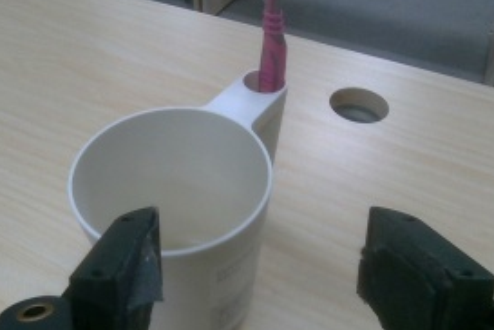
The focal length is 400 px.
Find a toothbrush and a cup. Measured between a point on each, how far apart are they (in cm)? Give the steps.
Toothbrush: at (274, 44), depth: about 16.3 cm
Cup: at (181, 158), depth: about 18.4 cm
Difference in the image plane: about 6.1 cm
Depth difference = 18.4 - 16.3 = 2.1 cm
Straight-line distance = sqrt(difference in the image plane^2 + depth difference^2) = sqrt(6.1^2 + 2.1^2) = 6.5 cm
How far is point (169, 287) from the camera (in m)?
0.142
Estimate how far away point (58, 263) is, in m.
0.232
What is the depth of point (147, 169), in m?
0.183
